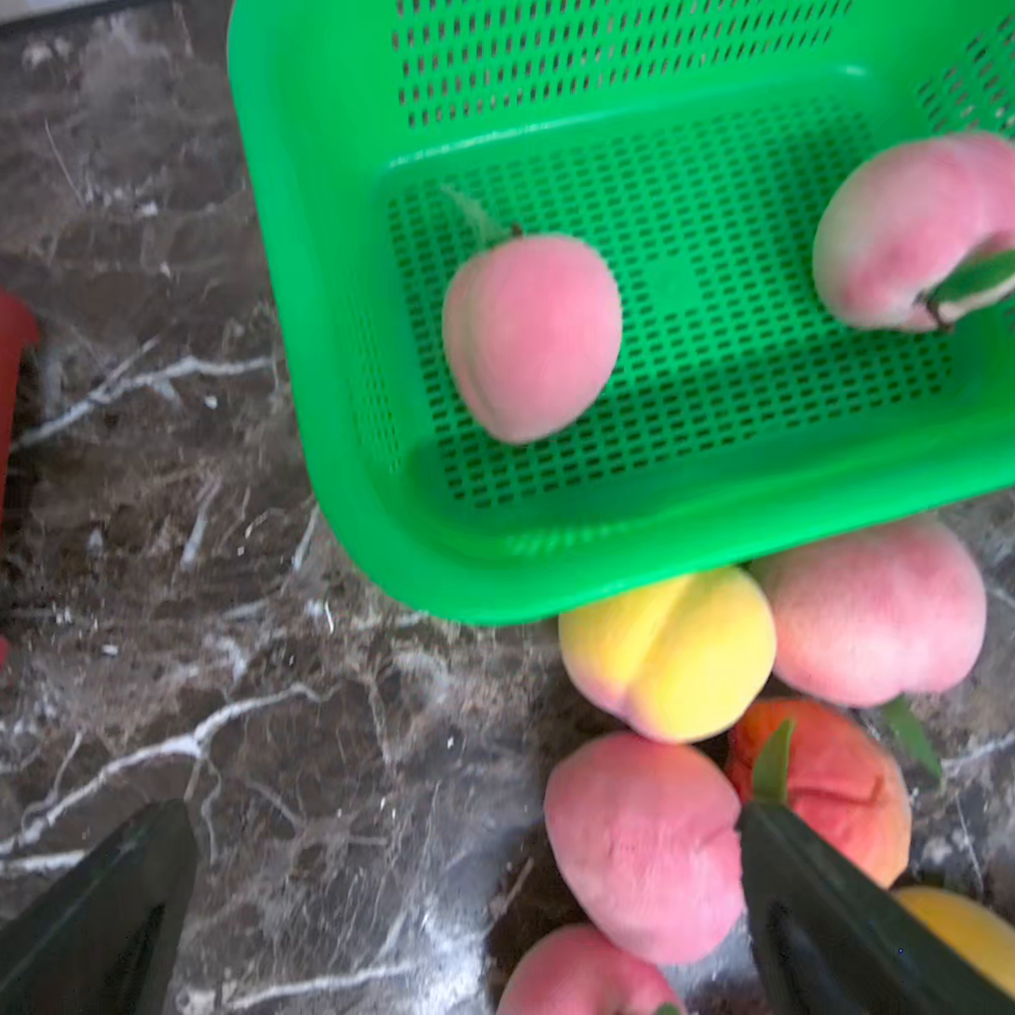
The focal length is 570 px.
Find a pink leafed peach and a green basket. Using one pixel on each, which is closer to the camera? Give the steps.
Pink leafed peach: pixel (944, 202), depth ≈ 23.2 cm
Green basket: pixel (667, 132), depth ≈ 31.4 cm
Comparison: 23.2 < 31.4
Closer to the camera: pink leafed peach
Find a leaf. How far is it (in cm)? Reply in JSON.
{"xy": [904, 724], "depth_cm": 22.8}
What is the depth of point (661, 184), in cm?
30.8
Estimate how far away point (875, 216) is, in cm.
24.6
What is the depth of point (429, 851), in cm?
26.3
